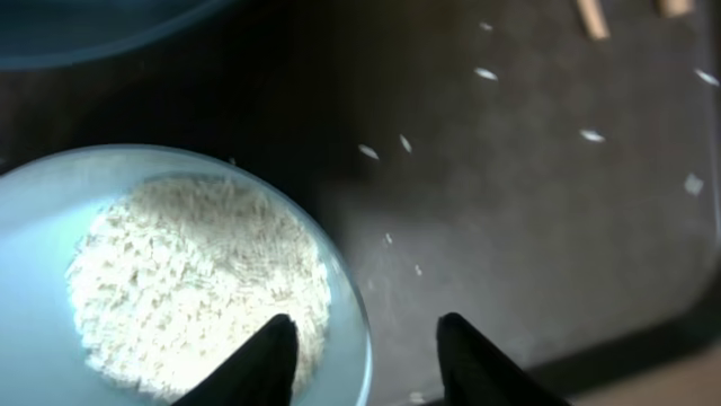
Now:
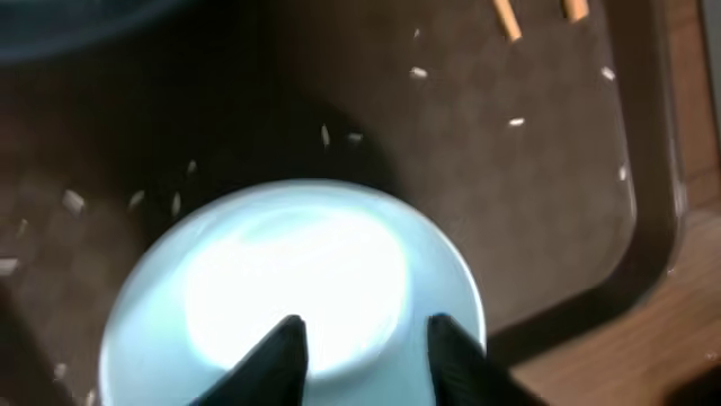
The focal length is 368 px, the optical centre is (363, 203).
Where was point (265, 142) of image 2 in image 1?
[309, 147]
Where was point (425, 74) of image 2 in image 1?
[491, 76]
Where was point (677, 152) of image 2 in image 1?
out of view
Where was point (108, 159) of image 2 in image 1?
hidden
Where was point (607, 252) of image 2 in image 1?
[683, 281]
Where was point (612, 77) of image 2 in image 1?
[710, 80]
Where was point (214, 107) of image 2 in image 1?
[258, 108]
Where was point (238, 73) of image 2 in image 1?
[284, 72]
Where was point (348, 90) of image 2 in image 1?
[403, 93]
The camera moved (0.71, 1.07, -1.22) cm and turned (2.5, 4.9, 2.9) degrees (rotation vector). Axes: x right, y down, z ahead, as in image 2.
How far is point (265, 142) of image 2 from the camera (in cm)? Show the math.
In image 1: (309, 147)
Lens distortion: small
Without the rotation = (309, 147) rotated by (-2.5, -4.9, -2.9) degrees = (274, 166)
Parallax in y = 166 - 142 = 24 px
Pixels from centre = 166 - 203 = -37 px
Depth = (focal length * move down - pixels from centre * move ahead) / parallax = (368 * 1.07 - (-37) * (-1.22)) / 24 = (393.76 - 45.14) / 24 = 348.62 / 24 = 14.5 cm
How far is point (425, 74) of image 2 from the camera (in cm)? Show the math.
In image 1: (491, 76)
Lens distortion: small
Without the rotation = (491, 76) rotated by (-2.5, -4.9, -2.9) degrees = (449, 91)
Parallax in x = 449 - 425 = 24 px
Pixels from centre = 449 - 363 = 86 px
Depth = (focal length * move right - pixels from centre * move ahead) / parallax = (368 * 0.71 - 86 * (-1.22)) / 24 = (261.28 - (-104.92)) / 24 = 366.2 / 24 = 15.3 cm
